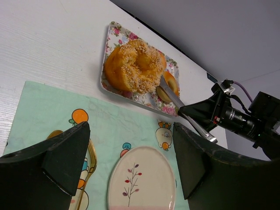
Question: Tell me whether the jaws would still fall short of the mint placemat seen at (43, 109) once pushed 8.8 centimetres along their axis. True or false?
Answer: true

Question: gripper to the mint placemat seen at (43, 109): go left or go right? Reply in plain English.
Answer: Relative to the end effector, the mint placemat seen at (43, 109) falls on the left.

